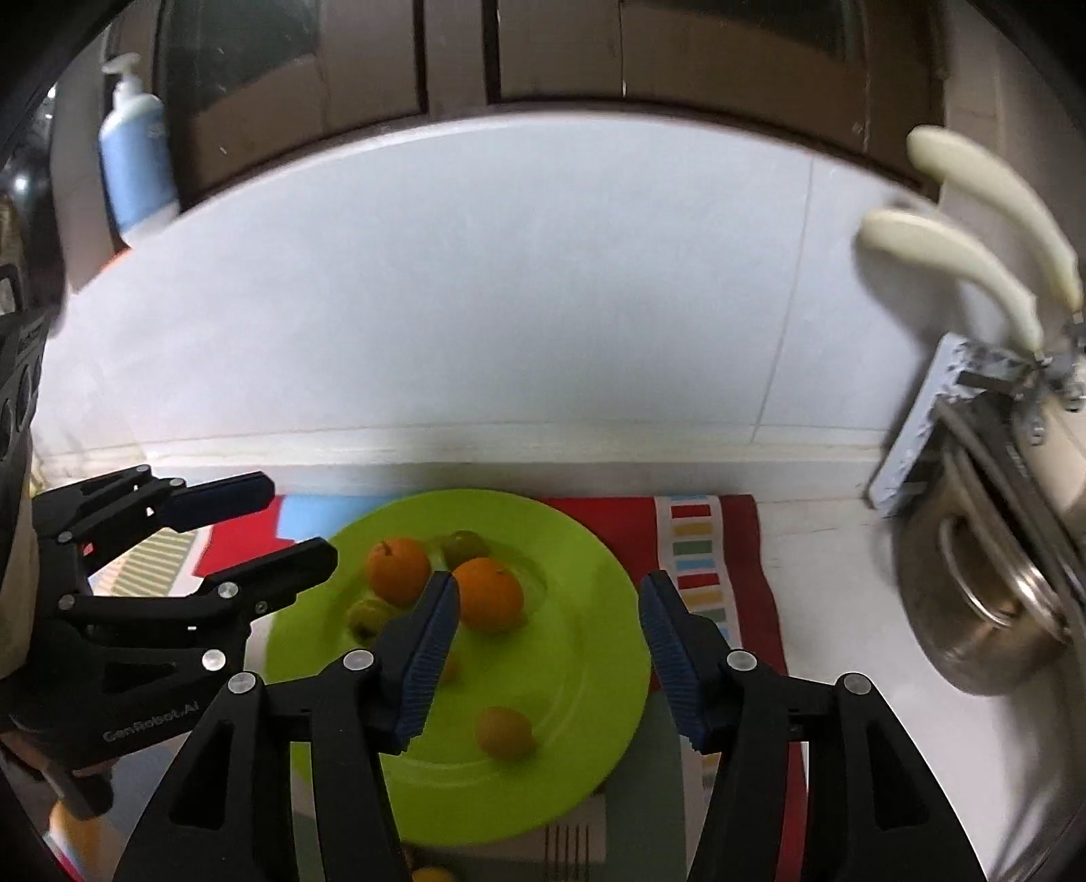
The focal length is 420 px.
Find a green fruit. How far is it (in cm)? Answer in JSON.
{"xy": [465, 545], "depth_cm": 24.2}
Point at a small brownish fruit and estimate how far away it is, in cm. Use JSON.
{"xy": [504, 731], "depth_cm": 14.7}
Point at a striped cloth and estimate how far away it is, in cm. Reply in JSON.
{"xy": [700, 543], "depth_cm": 26.0}
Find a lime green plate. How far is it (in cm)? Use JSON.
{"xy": [584, 611], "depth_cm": 22.3}
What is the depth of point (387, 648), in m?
0.083
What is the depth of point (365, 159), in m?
0.156
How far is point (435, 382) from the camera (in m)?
0.253
